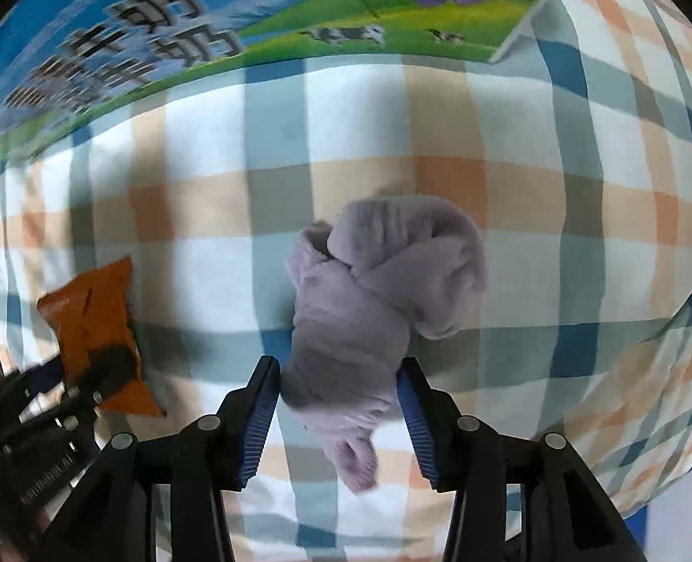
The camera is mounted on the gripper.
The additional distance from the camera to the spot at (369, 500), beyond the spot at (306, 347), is 37 millimetres.
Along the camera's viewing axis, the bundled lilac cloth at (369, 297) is 104 millimetres out.
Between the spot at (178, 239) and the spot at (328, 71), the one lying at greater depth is the spot at (178, 239).
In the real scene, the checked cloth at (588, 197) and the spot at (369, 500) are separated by 188 millimetres, point to point.
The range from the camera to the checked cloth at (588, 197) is 96 millimetres.
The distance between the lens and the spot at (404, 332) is 105 millimetres.
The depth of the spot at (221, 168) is 108 millimetres.
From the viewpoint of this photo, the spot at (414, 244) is 100 millimetres away.
